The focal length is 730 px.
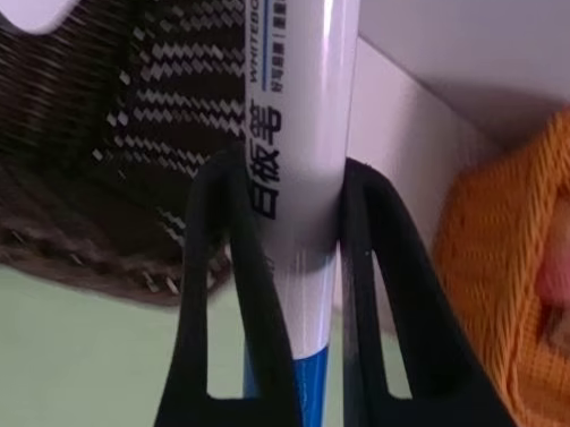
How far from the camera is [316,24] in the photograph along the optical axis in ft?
0.394

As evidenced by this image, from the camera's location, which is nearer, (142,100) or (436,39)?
(142,100)

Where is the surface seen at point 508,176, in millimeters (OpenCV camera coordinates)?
(139, -24, 469)

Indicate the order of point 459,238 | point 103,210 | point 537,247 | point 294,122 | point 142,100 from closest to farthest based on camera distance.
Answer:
point 294,122, point 103,210, point 142,100, point 537,247, point 459,238

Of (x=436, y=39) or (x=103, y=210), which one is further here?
(x=436, y=39)

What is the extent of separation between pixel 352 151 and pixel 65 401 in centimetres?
23.1

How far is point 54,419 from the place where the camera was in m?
0.325

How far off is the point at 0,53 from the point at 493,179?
0.316 meters

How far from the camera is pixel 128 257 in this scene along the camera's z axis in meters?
0.238

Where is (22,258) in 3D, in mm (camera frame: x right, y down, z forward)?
(-78, 13, 212)

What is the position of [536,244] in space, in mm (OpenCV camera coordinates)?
(145, 18, 435)

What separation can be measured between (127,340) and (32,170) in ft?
0.343

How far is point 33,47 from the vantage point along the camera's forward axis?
301 millimetres

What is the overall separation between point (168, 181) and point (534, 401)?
33.6 cm

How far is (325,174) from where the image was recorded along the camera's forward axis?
0.137m

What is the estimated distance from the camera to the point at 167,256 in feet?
0.818

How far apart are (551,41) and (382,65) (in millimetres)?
108

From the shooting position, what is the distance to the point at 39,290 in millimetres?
318

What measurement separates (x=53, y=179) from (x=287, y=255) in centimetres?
17.3

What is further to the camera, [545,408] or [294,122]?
[545,408]

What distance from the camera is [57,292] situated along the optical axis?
1.062 feet

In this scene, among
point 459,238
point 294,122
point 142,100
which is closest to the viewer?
point 294,122

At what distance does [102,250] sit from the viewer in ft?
0.761
